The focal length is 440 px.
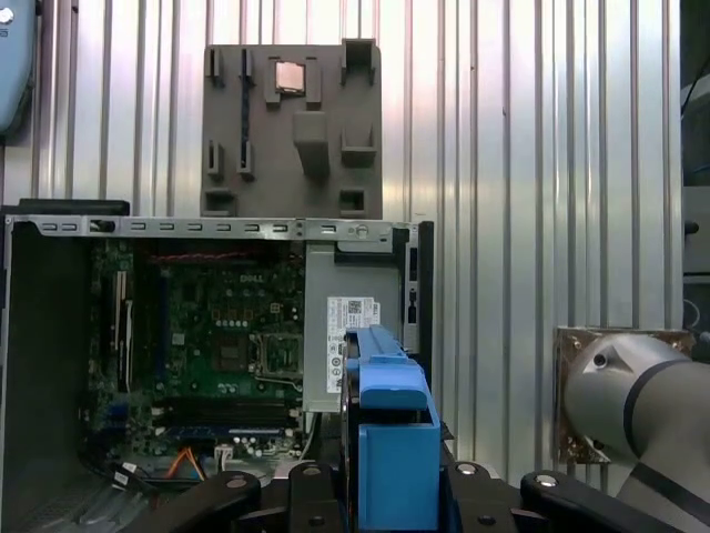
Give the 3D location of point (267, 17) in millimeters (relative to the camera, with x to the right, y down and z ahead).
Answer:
(-102, -307, 528)

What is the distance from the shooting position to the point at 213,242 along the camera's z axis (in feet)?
1.16

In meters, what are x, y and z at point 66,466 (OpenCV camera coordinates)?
(-0.292, 0.199, 0.444)

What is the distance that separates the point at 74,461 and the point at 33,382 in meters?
0.13

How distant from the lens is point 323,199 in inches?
20.28

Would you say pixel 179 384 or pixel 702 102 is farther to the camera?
pixel 702 102

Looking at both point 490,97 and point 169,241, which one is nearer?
point 169,241

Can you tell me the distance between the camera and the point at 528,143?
53.1 cm

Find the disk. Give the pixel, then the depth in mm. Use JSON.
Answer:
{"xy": [388, 422], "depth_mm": 120}

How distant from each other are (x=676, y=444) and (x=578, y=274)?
0.21 metres

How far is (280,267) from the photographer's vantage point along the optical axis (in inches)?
19.61

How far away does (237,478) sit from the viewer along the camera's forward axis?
0.364 ft

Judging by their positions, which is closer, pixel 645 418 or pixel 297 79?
pixel 645 418

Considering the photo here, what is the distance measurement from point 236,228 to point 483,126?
1.121 feet

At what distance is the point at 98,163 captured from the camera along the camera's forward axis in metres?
0.52

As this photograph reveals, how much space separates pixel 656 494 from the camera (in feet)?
1.19

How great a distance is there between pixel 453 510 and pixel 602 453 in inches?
19.27

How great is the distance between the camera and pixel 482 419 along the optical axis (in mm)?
518
